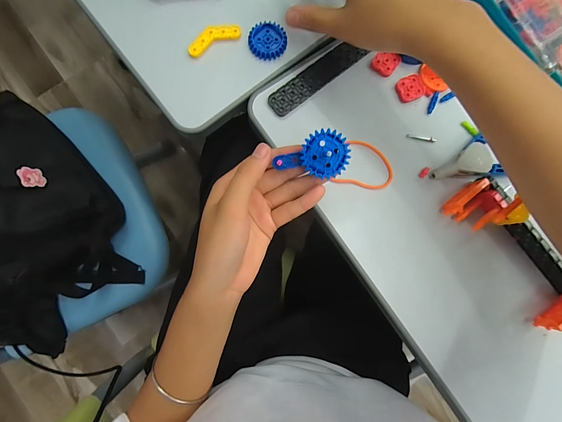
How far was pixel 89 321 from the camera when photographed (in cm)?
56.0

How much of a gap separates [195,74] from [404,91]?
8.62 inches

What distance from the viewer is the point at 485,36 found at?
0.208 m

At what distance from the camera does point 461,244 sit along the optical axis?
1.017 ft

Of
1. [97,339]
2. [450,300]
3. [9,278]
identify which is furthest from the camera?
[97,339]

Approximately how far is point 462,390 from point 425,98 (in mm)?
293

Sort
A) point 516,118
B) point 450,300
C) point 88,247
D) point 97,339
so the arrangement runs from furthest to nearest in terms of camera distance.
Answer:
1. point 97,339
2. point 88,247
3. point 450,300
4. point 516,118

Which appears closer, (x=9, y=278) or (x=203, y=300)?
(x=203, y=300)

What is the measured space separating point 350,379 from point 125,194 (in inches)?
19.58

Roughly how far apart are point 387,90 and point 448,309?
0.763ft

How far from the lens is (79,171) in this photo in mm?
496

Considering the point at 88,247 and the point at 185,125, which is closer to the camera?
the point at 185,125

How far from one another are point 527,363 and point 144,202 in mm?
620

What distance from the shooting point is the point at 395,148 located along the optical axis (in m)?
0.320

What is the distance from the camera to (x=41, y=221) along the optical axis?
41.4cm

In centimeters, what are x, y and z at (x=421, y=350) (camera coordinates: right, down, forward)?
(13.7, 13.5, 29.4)

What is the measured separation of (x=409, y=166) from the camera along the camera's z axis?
31.8 centimetres

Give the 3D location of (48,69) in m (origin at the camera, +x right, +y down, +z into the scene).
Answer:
(-0.745, -0.454, 0.973)

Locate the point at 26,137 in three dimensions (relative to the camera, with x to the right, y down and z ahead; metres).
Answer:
(-0.380, -0.109, 0.449)

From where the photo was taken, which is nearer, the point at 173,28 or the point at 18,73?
the point at 173,28

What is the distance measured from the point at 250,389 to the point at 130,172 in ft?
1.555

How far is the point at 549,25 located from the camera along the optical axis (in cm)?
30.6

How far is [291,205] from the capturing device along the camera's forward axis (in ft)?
0.866
